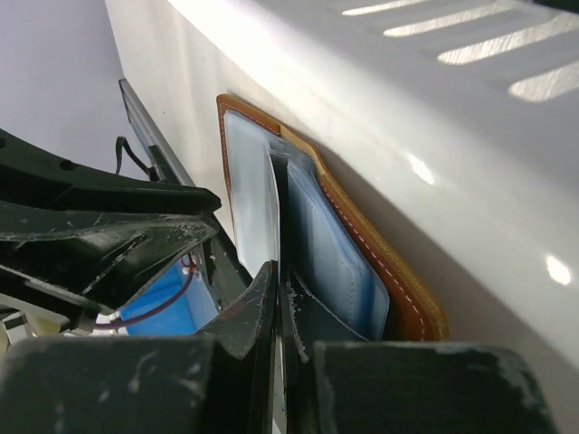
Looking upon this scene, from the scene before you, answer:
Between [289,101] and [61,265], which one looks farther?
[61,265]

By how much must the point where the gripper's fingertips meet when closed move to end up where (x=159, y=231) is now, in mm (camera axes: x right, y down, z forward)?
(-62, -14, 30)

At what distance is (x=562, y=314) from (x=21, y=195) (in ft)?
0.725

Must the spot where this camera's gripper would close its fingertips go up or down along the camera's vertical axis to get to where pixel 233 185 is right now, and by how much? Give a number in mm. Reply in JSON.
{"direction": "up", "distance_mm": 39}

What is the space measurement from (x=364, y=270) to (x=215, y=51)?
13.8cm

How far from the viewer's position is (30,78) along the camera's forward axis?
20.48 inches

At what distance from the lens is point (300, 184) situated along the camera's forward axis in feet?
0.395

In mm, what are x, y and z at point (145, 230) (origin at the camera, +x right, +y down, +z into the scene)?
(-72, 5, 177)

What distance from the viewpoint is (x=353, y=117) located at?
10.2cm

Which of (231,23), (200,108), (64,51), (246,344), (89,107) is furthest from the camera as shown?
(89,107)

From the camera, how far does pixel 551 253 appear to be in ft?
0.211

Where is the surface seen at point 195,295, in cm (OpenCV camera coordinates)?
(-14.1, 11.3, 53.3)

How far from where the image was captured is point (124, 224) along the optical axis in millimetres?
170

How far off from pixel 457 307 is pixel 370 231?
3.0 cm

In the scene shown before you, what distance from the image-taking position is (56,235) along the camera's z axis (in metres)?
0.159

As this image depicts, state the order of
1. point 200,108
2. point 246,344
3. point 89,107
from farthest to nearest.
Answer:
point 89,107
point 200,108
point 246,344

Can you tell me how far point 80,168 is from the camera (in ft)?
0.611

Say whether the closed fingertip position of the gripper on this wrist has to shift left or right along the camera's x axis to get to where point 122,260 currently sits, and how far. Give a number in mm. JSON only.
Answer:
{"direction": "left", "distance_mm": 87}

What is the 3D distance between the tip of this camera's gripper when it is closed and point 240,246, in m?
0.067

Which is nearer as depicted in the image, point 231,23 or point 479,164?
point 479,164

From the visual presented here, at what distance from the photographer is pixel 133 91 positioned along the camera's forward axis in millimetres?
516

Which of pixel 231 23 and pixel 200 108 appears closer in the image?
pixel 231 23

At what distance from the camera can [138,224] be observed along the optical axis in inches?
6.77

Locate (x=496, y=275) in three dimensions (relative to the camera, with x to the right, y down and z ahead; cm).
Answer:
(4.5, 1.2, 7.6)

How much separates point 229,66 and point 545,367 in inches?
6.41

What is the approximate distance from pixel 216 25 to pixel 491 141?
14.4 centimetres

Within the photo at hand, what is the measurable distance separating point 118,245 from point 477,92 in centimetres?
17.4
